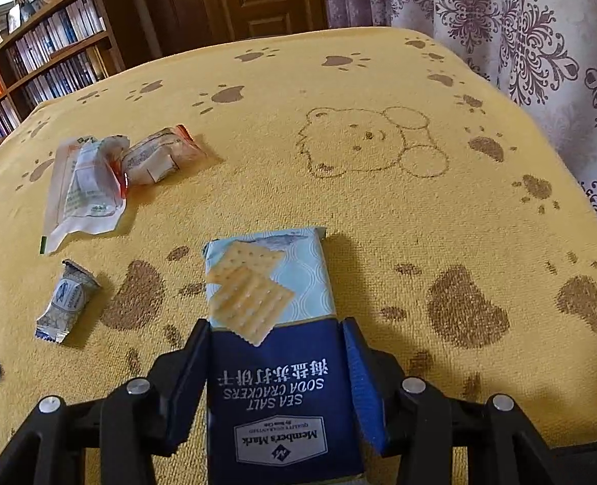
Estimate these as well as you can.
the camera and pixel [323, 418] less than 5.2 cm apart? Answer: no
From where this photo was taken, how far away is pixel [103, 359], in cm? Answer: ~12.7 cm
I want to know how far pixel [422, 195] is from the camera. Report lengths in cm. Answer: ~17.3 cm
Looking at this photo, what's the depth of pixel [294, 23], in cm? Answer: ~108.1 cm
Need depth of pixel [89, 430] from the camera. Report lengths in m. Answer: ~0.058 m
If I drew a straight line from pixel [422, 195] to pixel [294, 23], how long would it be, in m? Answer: ~1.273 m
